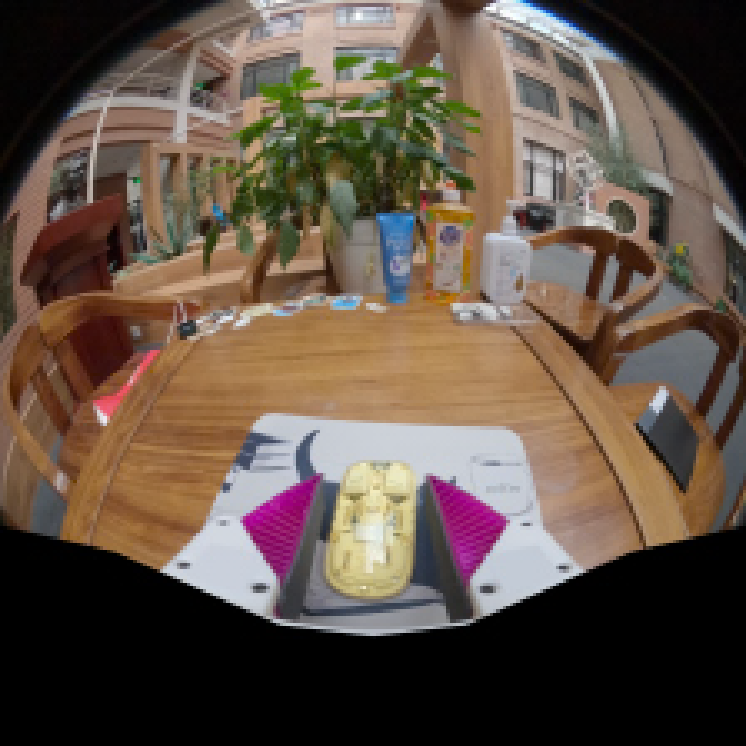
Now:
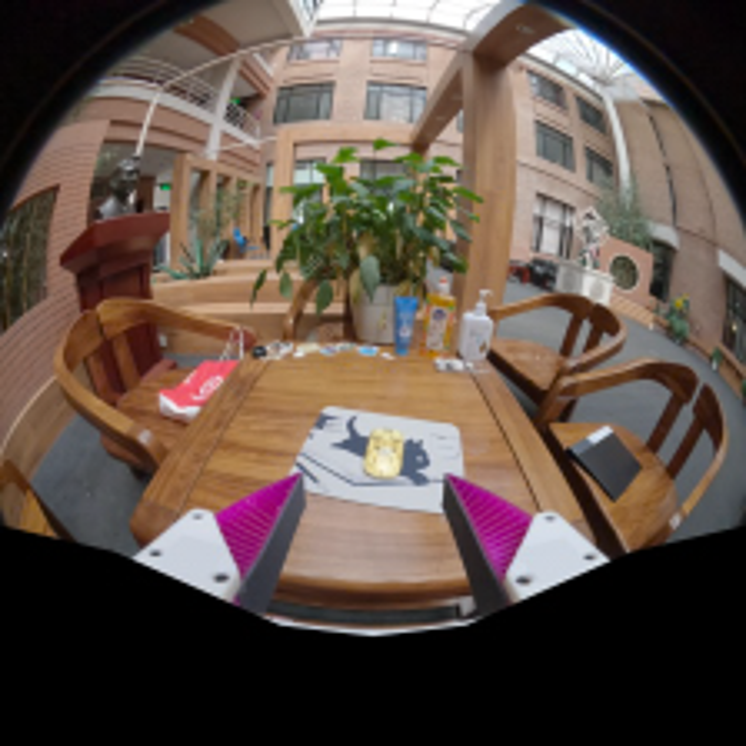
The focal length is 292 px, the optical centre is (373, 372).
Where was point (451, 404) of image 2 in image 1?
[495, 383]
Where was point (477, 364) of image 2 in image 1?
[516, 310]
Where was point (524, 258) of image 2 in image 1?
[518, 202]
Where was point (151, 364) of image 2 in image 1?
[122, 362]
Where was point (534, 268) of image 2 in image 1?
[529, 211]
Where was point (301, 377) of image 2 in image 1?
[234, 361]
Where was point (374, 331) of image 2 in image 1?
[360, 281]
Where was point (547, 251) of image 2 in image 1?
[541, 196]
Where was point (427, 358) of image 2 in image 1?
[439, 304]
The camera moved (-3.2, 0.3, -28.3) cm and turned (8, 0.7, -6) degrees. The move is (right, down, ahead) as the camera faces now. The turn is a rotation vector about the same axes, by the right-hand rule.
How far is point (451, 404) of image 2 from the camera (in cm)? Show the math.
In image 1: (495, 383)
Lens distortion: too large to triangulate
Estimated depth ~ 59.3 cm
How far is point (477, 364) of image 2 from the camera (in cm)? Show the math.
In image 1: (516, 310)
Lens distortion: too large to triangulate
Estimated depth ~ 76.3 cm
